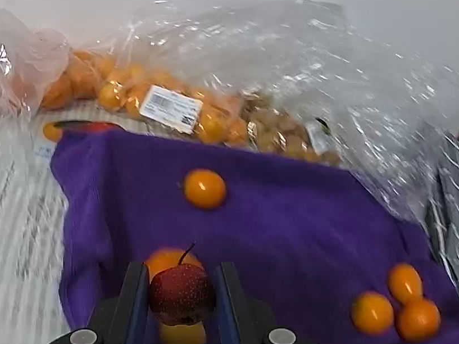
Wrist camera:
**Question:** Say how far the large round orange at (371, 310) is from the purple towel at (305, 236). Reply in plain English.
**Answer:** ~9.5 cm

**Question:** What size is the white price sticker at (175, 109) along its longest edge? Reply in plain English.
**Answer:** My estimate is 5.9 cm.

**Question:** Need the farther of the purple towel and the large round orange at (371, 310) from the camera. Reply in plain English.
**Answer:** The more distant is the purple towel.

